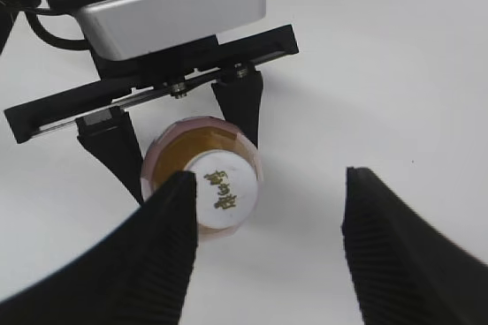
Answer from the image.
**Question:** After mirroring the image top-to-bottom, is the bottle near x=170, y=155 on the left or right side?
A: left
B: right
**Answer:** A

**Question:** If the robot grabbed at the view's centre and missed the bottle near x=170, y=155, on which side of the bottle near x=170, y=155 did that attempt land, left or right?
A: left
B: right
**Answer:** B

